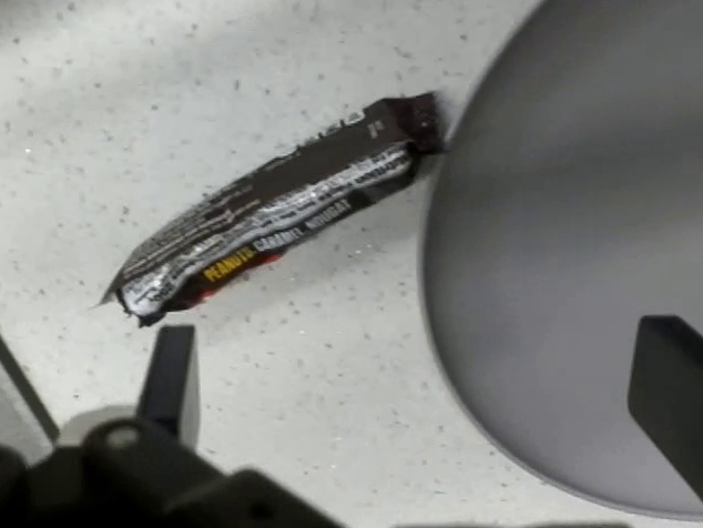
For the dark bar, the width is 3.0 cm.
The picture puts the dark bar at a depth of 27.2 cm.
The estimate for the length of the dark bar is 13.4 cm.
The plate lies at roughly 30.1 cm from the camera.
